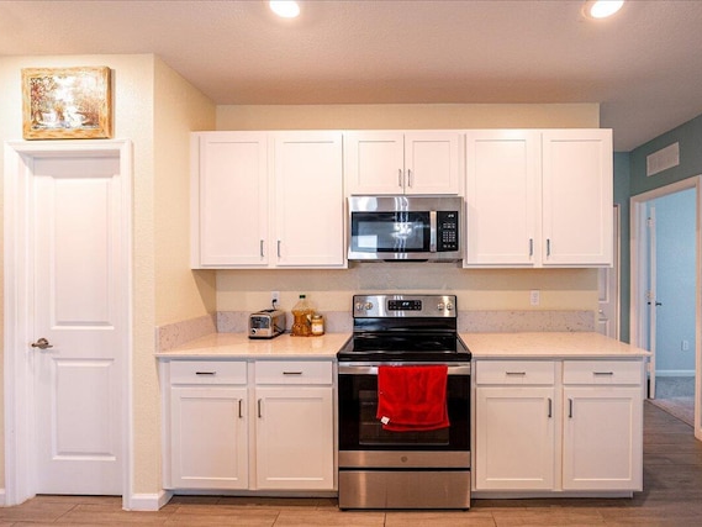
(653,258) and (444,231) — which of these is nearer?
(444,231)

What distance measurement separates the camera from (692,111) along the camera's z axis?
10.8 feet

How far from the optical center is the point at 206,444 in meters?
2.50

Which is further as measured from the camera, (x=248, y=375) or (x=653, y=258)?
(x=653, y=258)

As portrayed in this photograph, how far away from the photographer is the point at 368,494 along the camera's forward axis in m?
2.42

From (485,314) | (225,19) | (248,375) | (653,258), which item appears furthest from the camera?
(653,258)

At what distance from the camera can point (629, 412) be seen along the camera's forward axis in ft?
7.91

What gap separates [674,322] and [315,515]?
15.6ft

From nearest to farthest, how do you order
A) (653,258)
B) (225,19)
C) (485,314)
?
(225,19)
(485,314)
(653,258)

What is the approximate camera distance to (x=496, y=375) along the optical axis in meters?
2.44

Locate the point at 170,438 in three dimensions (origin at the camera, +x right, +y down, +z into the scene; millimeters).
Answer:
(-1030, 1003, 2506)

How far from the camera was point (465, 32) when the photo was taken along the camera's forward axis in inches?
86.1

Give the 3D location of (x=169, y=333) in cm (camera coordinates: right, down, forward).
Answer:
(-107, 42, 259)

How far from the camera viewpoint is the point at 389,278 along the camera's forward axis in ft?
10.4

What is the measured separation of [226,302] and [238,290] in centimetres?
13

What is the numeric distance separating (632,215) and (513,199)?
237 cm

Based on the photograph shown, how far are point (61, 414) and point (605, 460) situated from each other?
10.4 ft

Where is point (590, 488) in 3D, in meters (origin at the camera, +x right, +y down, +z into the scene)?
(1.35, 1.27, 2.43)

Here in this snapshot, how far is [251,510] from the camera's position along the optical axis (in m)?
2.48

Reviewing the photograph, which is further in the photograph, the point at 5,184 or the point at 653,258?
the point at 653,258

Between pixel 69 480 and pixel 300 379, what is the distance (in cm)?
151

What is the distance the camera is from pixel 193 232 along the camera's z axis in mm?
2872

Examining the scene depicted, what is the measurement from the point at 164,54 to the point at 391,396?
2293 millimetres
